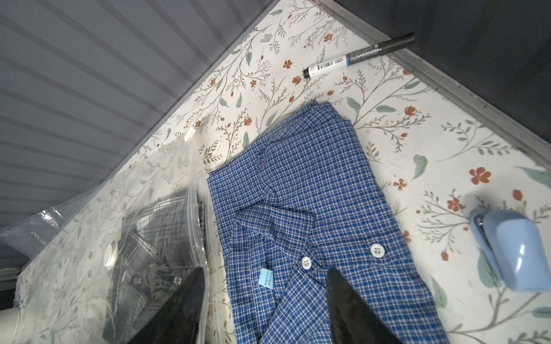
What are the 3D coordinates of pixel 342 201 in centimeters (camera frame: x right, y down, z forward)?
(8.8, 3.5, 23.0)

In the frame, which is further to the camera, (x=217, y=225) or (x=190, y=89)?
(x=190, y=89)

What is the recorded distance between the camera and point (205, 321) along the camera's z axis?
0.269ft

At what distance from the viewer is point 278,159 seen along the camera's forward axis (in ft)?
0.884

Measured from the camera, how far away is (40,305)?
0.494 meters

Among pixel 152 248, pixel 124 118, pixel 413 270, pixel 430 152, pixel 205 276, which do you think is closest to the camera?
pixel 413 270

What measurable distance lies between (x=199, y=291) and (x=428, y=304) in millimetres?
209

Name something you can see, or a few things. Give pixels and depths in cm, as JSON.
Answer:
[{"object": "marker", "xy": [357, 56], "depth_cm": 28.6}]

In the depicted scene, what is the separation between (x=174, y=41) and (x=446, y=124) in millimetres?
468

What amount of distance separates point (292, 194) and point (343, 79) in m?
0.183

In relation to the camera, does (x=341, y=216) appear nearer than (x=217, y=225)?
Yes

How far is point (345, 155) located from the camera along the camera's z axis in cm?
23.5

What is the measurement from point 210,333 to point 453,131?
1.316ft

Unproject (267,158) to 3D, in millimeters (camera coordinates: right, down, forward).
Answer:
(-3, -15, 280)

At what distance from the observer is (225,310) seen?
0.924 ft

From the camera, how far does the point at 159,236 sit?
375 millimetres

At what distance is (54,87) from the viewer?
1.139 feet

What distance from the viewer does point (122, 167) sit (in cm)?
50.3
